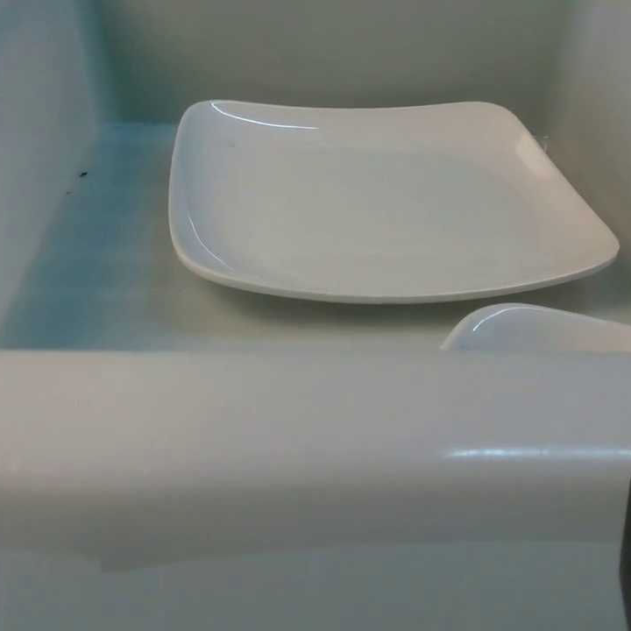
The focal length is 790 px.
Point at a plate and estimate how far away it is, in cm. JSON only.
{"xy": [372, 202], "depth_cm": 49.8}
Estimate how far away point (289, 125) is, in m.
0.572
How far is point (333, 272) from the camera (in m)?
0.428
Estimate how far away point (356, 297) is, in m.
0.397
